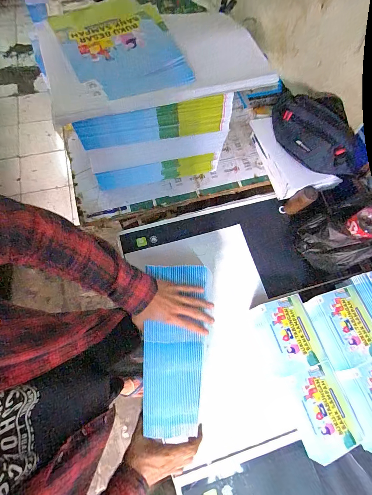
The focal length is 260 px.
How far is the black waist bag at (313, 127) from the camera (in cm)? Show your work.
Endpoints: (320, 93), (320, 173)
Actual span ≈ 20.5 cm
Span in pixels = 173 - 93 = 80 px
Distance from the camera = focal length * actual span / span in pixels = 260 * 20.5 / 80 = 66.6 cm
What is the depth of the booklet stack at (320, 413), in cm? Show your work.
Endpoints: (288, 371), (331, 463)
Actual span ≈ 20.9 cm
Span in pixels = sqrt((331 - 288)^2 + (463 - 371)^2) = 102 px
Distance from the camera = focal length * actual span / span in pixels = 260 * 20.9 / 102 = 53.3 cm
